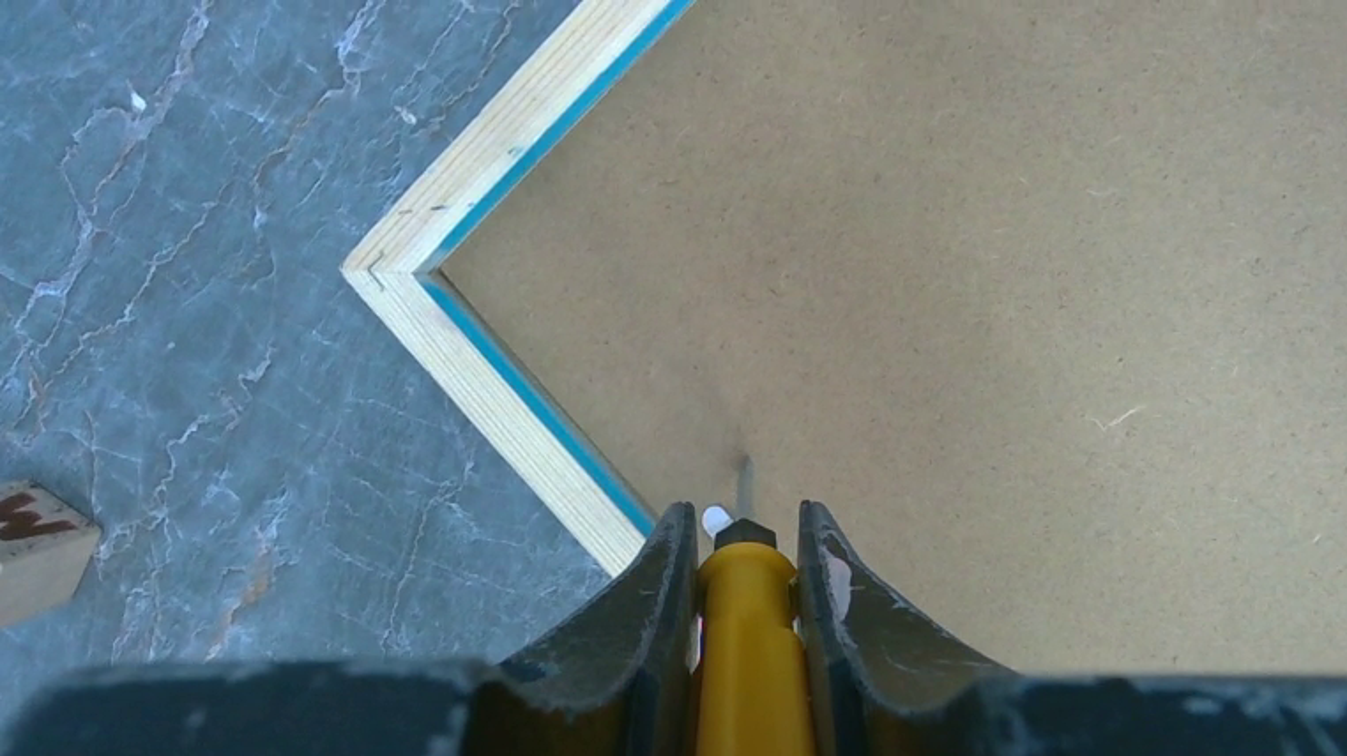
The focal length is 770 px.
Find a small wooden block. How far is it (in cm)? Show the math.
Location: (48, 537)
Endpoints: (50, 493), (50, 608)
Size in pixels = 608 - 493 = 115 px
Physical size: about 3.6 cm
Distance from the camera = focal length * physical size / size in pixels = 770 * 3.6 / 115 = 24.1 cm
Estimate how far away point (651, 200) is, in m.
0.188
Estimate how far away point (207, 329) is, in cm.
22.0
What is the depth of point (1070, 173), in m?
0.174
